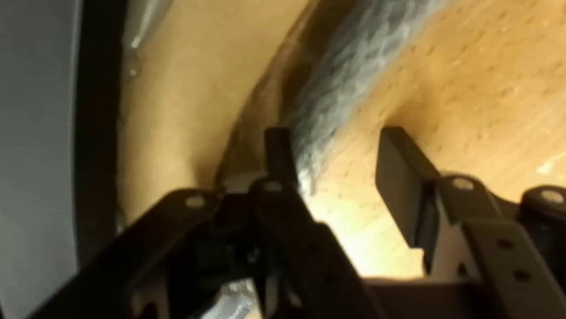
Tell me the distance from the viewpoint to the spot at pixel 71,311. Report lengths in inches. Roughly 3.3 in.
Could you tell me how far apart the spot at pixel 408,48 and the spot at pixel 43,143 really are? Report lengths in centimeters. About 10.6 cm.
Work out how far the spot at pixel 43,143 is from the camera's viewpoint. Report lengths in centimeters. It's 12.1 cm away.
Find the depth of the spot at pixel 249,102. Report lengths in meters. Estimated at 0.147 m.
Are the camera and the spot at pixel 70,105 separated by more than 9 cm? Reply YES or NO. YES.
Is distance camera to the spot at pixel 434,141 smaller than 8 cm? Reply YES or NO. NO.
